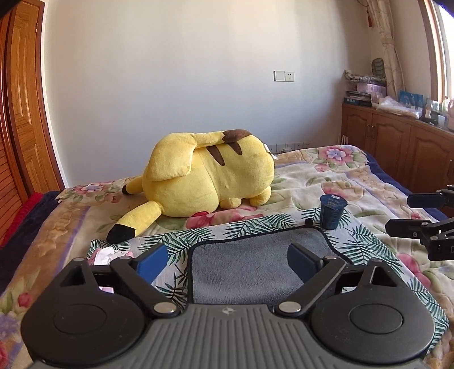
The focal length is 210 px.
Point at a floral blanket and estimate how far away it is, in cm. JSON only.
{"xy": [326, 176], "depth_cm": 74.2}
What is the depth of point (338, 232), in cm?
44.3
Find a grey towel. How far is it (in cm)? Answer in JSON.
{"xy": [250, 270], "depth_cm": 35.8}
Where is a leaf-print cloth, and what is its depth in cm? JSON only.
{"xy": [255, 224], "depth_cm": 49.6}
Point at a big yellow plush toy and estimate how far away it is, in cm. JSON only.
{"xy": [210, 176], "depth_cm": 56.2}
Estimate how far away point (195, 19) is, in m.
1.077
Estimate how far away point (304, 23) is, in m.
1.171
